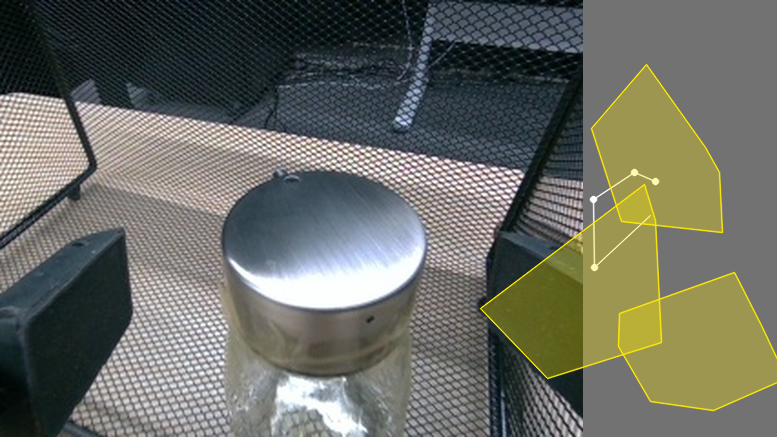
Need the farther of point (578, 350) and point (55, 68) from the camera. Point (55, 68)
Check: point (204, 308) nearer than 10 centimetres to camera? No
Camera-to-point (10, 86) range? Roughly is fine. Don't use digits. Twenty-three centimetres
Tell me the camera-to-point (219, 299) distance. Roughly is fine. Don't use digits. Twenty-three centimetres
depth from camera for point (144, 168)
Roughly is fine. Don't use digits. Thirty-two centimetres
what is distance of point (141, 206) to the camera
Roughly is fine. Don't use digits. Twenty-nine centimetres
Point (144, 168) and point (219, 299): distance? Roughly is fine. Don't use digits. Fifteen centimetres
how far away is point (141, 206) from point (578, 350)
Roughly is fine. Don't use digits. Twenty-seven centimetres
